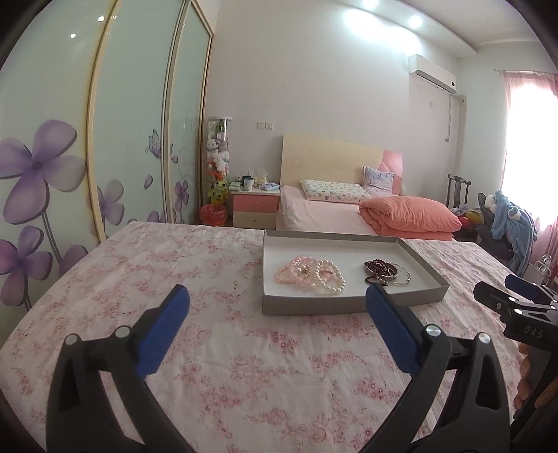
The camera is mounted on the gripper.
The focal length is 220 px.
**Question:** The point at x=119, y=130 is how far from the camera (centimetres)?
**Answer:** Around 76.5 cm.

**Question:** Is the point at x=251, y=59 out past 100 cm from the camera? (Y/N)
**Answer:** Y

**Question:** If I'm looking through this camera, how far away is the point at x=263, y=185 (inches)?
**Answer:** Its depth is about 81.6 in.

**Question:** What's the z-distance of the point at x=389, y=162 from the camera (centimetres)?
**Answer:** About 220.1 cm from the camera.

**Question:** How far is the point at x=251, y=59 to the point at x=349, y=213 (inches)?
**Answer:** Roughly 75.0 in in a straight line.

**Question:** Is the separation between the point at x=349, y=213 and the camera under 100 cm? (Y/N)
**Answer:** N

